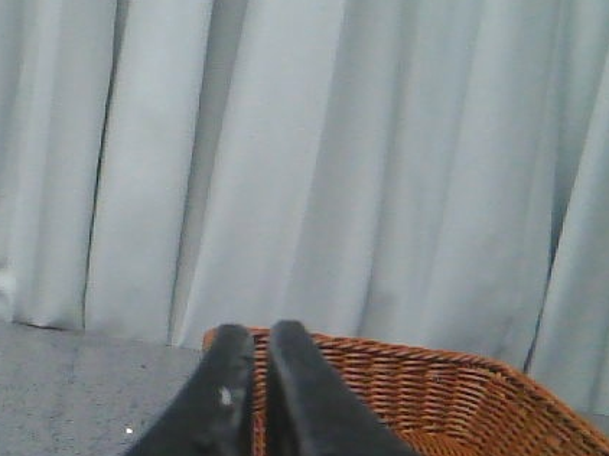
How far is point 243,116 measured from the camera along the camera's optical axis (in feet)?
2.102

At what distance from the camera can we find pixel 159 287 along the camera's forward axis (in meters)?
0.658

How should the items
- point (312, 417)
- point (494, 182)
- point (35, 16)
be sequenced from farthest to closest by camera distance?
point (494, 182) → point (35, 16) → point (312, 417)

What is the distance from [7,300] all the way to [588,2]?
60.2 cm

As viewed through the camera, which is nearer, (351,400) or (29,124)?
(351,400)

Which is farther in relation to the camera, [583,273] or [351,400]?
[583,273]

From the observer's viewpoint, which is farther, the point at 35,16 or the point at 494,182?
the point at 494,182

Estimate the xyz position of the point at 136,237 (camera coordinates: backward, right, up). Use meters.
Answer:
(-0.643, -0.154, -0.009)

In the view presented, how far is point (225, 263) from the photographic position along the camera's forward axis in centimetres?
66.3

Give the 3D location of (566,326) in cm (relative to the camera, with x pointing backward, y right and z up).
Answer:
(-70.9, 25.0, -9.4)

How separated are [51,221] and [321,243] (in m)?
0.249

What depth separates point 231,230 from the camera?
0.657 meters

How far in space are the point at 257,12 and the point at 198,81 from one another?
0.081 m

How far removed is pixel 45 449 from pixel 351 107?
1.280 ft

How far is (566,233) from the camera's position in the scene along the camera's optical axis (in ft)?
2.275

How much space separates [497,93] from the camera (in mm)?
651

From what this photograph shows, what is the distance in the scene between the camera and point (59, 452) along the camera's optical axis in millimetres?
435

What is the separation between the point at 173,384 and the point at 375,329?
22.2cm

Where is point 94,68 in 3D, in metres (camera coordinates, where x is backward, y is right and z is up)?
(-0.618, -0.186, 0.142)

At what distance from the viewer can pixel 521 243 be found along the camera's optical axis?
26.77 inches

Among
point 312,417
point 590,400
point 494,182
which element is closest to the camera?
point 312,417

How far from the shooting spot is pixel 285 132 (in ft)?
2.120

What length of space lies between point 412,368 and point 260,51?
0.992 feet
